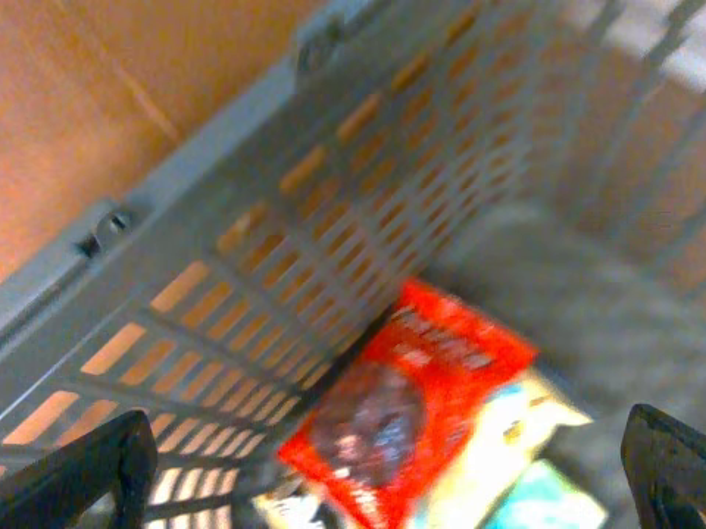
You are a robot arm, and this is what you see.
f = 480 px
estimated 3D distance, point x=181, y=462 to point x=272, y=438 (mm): 83
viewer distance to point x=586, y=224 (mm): 370
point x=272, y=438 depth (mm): 363
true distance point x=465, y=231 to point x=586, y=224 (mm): 97
